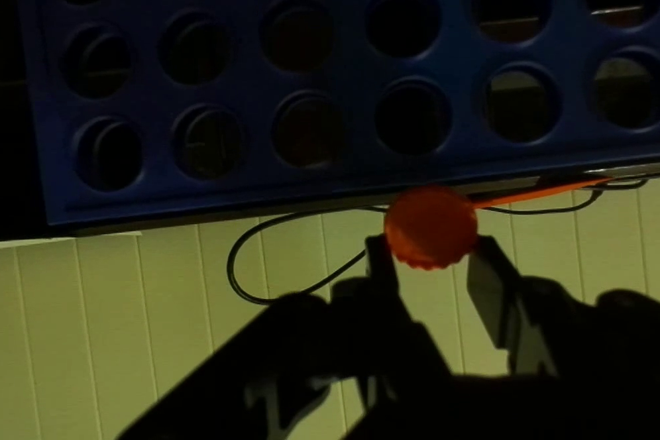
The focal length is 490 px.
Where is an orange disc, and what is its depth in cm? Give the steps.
Pixel: (431, 226)
Opposite edges: (384, 228), (477, 228)
Apparent span = 477 - 384 = 93 px
Physical span ≈ 3.0 cm
Depth = focal length * physical span / apparent span = 490 * 3.0 / 93 = 15.8 cm
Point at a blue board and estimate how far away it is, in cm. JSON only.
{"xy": [236, 195], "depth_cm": 16.3}
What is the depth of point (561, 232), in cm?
62.2
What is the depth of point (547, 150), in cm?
15.5
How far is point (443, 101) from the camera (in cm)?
15.8
